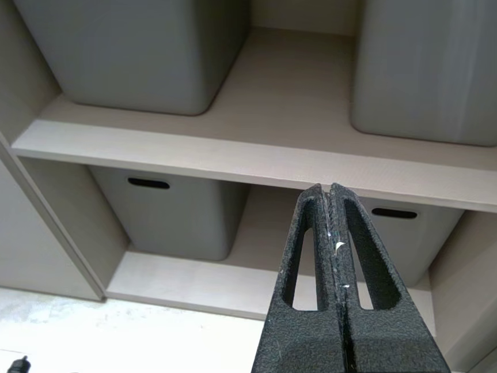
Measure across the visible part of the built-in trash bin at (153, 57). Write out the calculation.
Physical span ≈ 28.2 cm
Edge pixels: (45, 57), (235, 57)
Apparent span = 235 - 45 = 190 px
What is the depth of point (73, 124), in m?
0.548
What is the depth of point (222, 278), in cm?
85.2
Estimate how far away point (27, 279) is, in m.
0.794
